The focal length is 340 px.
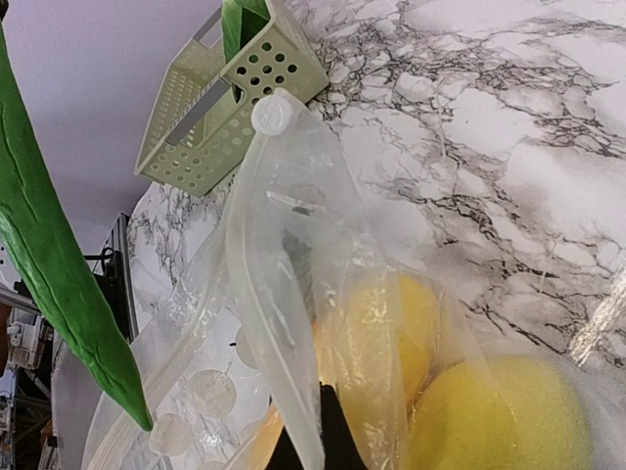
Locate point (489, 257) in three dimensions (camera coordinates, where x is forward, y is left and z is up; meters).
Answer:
(0.146, -0.089, -0.012)

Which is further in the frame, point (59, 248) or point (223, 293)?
point (223, 293)

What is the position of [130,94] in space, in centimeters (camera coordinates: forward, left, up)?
(51.9, 31.5, 24.8)

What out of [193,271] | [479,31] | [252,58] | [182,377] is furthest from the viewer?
[193,271]

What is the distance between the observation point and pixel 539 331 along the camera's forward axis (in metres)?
0.117

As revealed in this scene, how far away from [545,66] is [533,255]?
0.121m

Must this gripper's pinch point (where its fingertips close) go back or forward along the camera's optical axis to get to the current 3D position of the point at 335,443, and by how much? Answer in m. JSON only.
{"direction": "back", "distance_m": 0.028}

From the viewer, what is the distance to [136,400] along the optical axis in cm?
11.1

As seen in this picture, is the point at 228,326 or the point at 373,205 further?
the point at 228,326

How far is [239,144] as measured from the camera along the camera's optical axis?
314mm

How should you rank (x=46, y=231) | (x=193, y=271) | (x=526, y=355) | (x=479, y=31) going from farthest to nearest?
(x=193, y=271), (x=479, y=31), (x=526, y=355), (x=46, y=231)

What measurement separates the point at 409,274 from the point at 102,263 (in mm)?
536

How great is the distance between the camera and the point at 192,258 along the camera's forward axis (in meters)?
0.330

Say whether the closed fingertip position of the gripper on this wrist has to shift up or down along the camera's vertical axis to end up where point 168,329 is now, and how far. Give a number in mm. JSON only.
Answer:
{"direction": "down", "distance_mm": 45}

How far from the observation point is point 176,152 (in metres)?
0.299

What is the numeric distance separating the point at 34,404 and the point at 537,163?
3.716 metres

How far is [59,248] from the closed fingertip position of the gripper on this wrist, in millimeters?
100

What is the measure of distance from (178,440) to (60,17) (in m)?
0.639

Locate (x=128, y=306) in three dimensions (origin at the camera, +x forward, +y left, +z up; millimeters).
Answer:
(414, 243, -103)

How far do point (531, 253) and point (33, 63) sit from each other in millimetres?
698

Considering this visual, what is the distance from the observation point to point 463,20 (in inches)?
8.22

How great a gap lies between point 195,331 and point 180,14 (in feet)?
1.749

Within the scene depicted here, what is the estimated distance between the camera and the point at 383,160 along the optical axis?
8.42 inches

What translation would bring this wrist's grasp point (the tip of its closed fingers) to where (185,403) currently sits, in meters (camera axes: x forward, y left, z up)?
(0.167, 0.107, -0.101)

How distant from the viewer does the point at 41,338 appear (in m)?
0.951

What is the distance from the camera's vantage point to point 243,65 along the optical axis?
0.800 ft
